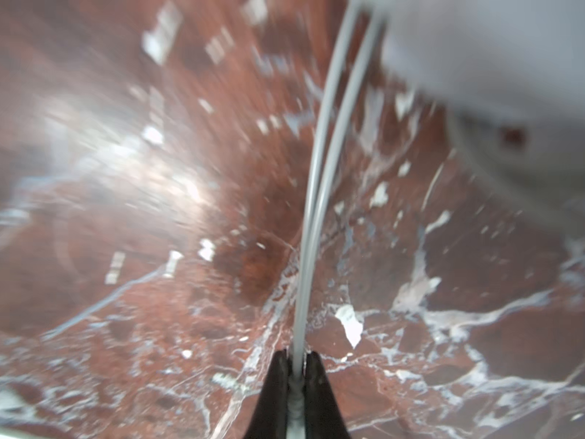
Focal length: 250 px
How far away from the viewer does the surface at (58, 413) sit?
The camera is 12.6 cm from the surface at (58, 413).
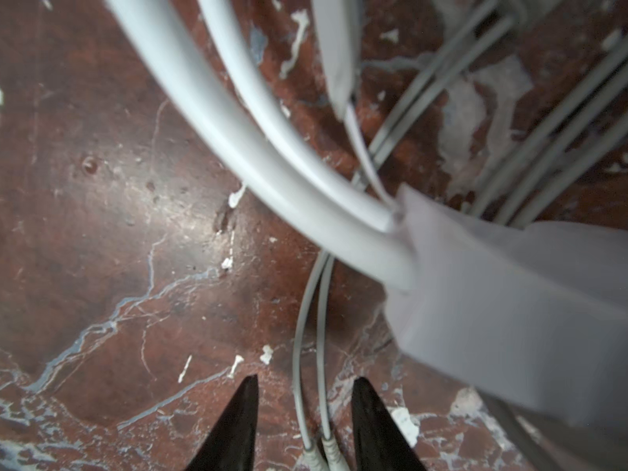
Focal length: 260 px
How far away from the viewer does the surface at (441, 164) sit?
The camera is 8.6 cm from the surface at (441, 164).
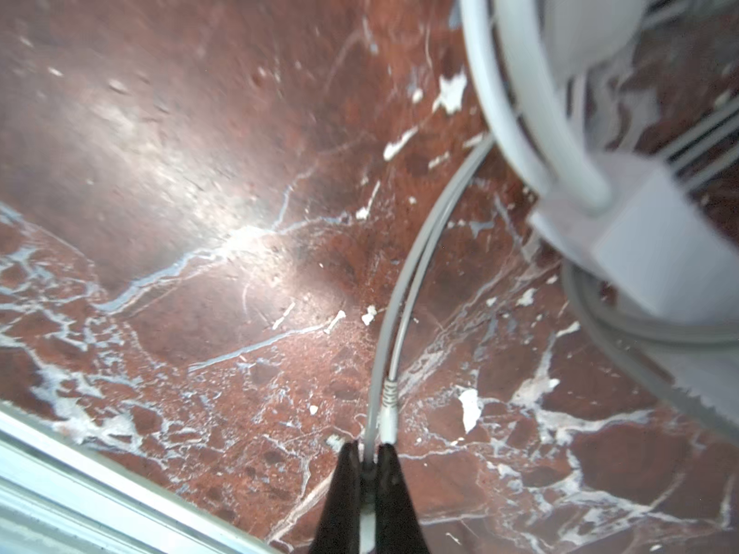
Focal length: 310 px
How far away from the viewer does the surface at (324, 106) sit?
The camera is 10.1 cm from the surface at (324, 106).
